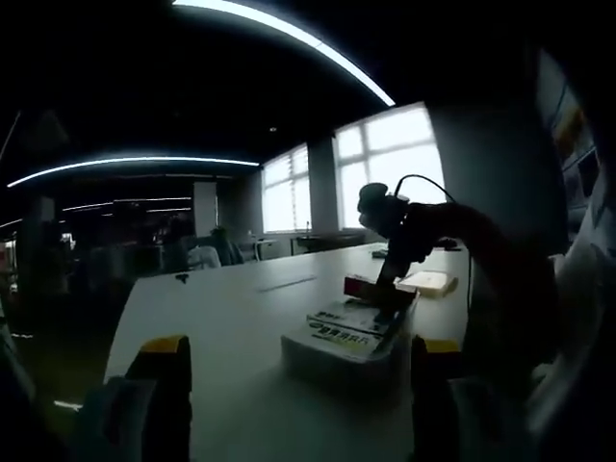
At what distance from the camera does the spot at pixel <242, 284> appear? ~0.76 metres
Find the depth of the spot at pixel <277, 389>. ~0.21 metres
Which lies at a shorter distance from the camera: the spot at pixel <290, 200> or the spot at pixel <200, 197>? the spot at pixel <290, 200>
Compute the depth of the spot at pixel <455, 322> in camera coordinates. ~0.31 metres
